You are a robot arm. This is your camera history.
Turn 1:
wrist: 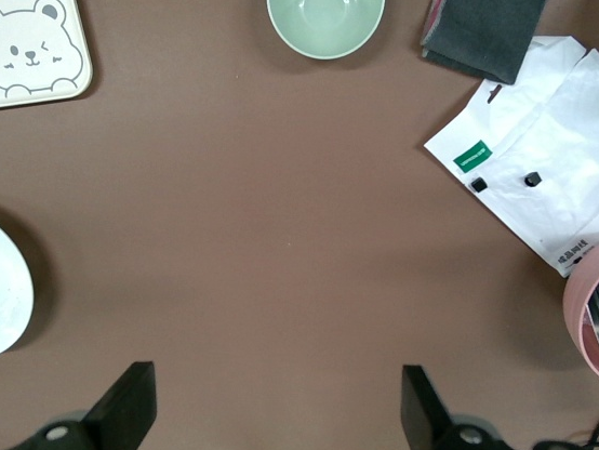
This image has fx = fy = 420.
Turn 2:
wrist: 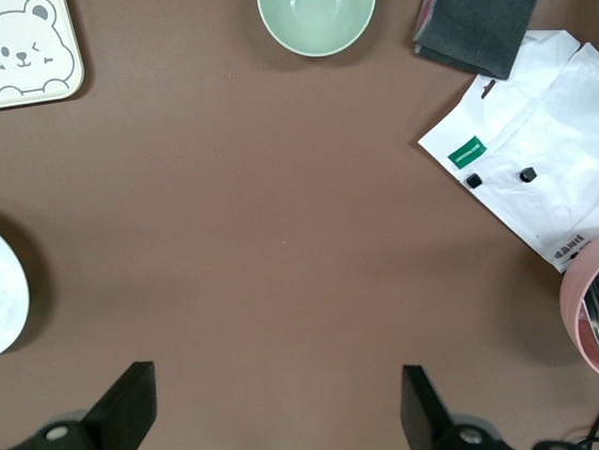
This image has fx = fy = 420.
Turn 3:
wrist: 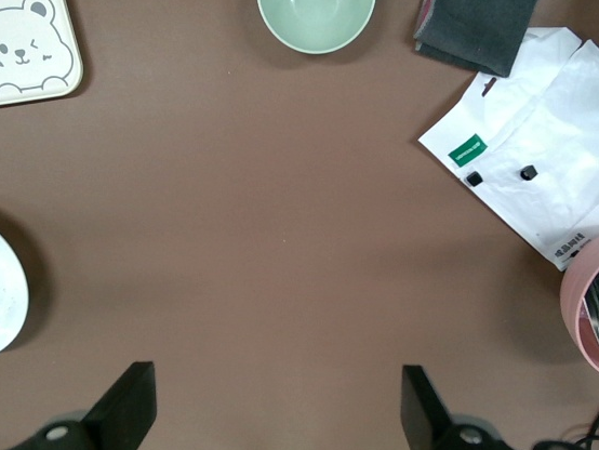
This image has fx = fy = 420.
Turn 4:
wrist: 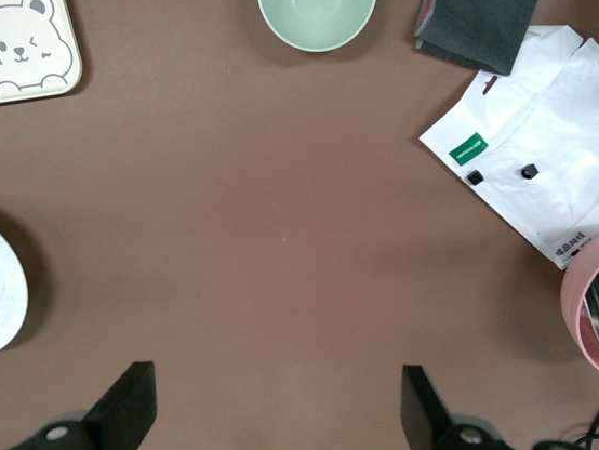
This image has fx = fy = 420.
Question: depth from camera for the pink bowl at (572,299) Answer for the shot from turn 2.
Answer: 18.5 inches.

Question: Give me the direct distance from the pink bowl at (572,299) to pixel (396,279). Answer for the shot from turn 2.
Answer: 8.0 inches.

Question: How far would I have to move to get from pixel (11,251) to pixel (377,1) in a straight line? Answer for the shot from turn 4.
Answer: 20.9 inches.

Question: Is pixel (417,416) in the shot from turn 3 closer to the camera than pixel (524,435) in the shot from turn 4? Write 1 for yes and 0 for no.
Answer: 1

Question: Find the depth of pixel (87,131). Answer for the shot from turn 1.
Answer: 20.1 inches.

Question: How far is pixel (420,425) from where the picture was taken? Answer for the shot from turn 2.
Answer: 4.8 inches.

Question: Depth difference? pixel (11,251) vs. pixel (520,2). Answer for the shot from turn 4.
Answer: 2.9 inches.

